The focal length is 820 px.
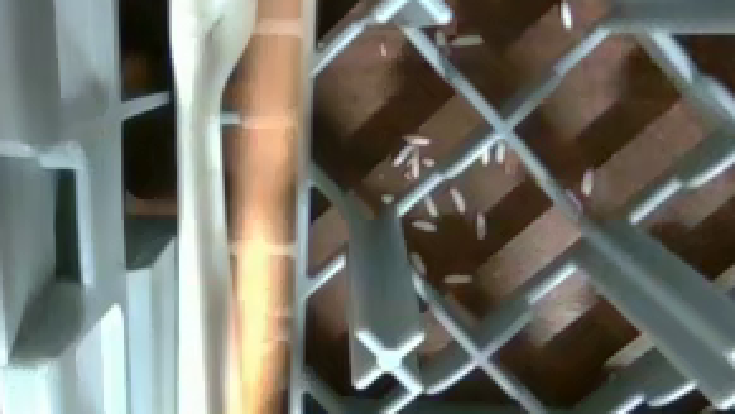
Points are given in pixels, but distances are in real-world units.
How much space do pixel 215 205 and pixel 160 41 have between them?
0.042m

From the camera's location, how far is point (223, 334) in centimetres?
19.5

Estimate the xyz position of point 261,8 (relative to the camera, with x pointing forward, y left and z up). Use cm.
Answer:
(18.7, 2.4, 4.4)

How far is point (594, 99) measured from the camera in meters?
0.207

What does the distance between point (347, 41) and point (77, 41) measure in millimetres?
90

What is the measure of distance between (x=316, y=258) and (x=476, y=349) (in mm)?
46

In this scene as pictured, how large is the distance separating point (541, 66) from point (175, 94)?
0.087 metres

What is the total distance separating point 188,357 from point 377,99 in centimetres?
7.8

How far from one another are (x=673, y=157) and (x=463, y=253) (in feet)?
0.178

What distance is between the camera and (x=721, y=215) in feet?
0.696

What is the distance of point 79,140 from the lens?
0.400 feet

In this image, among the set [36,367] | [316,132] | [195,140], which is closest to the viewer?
[36,367]

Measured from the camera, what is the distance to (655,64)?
8.07 inches

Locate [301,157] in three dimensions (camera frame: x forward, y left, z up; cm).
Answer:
(19.6, 1.6, 1.2)

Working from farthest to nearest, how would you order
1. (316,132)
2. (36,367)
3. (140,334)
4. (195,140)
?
(316,132) > (195,140) > (140,334) > (36,367)

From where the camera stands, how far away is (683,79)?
0.199 meters

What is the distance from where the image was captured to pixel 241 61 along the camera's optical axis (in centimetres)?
18.9

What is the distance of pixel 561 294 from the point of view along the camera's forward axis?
214mm

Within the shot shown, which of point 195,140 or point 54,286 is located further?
point 195,140

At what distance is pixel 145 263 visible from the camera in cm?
16.0

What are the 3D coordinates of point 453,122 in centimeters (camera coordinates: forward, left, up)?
(20.7, -2.0, 2.0)

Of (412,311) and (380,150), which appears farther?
(380,150)

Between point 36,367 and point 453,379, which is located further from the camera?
point 453,379
